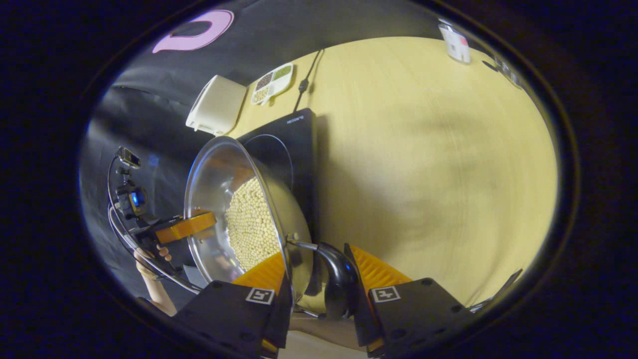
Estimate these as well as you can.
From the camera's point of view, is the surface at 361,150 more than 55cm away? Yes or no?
No.
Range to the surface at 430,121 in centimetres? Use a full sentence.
Looking through the camera, the surface at 430,121 is about 19.4cm away.
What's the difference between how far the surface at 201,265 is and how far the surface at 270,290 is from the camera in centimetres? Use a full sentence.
The distance from the camera to the surface at 201,265 exceeds that to the surface at 270,290 by 14.9cm.
